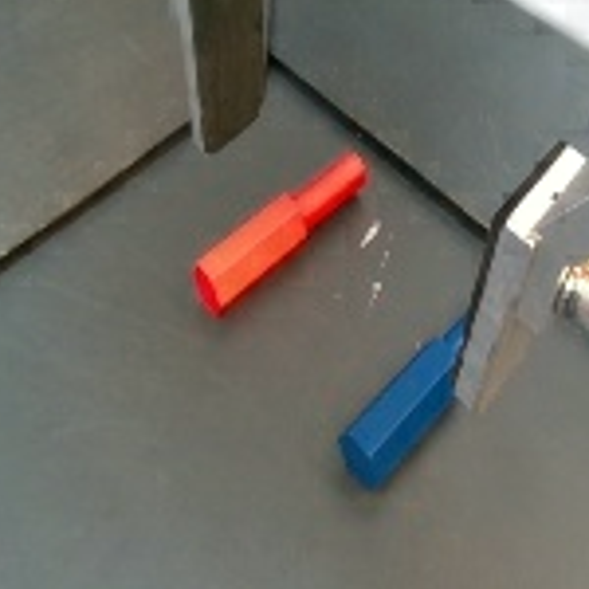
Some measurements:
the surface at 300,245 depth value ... 32.1 cm
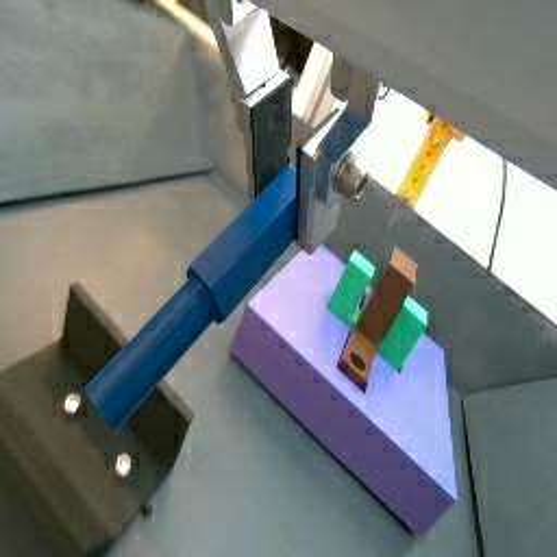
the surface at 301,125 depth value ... 60.8 cm
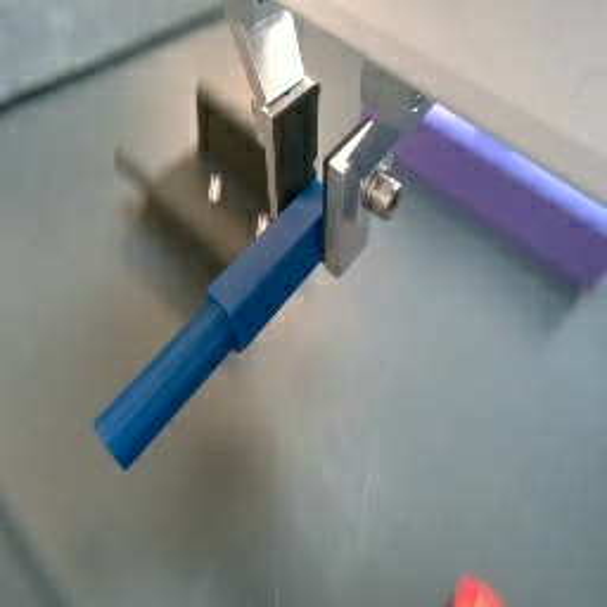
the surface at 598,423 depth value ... 25.7 cm
